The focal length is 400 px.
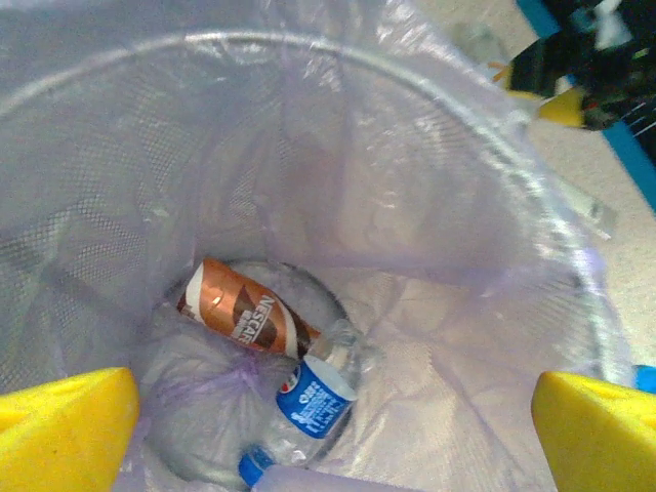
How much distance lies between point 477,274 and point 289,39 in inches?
5.76

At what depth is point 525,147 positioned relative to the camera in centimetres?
17.9

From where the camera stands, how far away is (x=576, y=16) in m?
0.425

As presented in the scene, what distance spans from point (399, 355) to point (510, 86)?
1.109 feet

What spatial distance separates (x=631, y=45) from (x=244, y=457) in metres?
0.527

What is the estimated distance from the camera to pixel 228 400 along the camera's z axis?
1.219 feet

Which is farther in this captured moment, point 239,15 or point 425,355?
point 425,355

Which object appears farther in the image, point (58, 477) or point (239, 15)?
point (239, 15)

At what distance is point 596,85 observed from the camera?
40.3 centimetres

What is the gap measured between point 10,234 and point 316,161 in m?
0.148

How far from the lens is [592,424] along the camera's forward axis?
7.2cm

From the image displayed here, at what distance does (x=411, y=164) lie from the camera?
202 mm

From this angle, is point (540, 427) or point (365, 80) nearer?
point (540, 427)

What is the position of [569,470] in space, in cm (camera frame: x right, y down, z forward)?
(4.8, 4.5, 7.9)

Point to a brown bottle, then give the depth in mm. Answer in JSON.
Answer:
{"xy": [247, 313], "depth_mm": 346}

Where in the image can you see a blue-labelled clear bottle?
(313, 401)

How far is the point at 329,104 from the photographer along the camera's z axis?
0.636 ft

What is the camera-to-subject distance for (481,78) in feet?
0.557

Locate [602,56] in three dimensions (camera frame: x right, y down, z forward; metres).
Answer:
(0.275, -0.189, 0.395)
